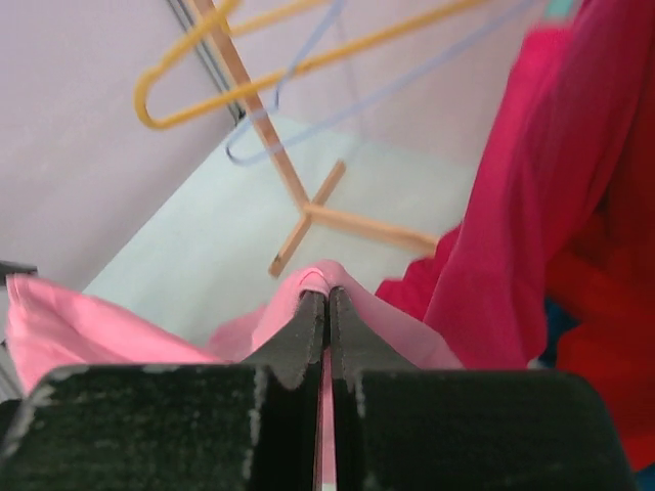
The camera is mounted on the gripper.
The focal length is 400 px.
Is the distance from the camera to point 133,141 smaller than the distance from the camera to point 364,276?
No.
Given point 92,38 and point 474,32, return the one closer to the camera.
point 474,32
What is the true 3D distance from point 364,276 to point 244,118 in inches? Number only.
23.3
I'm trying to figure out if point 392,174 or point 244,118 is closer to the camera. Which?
point 392,174
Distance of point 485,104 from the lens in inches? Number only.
24.3
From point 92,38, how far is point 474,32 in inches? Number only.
26.5
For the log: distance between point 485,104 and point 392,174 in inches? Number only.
8.7
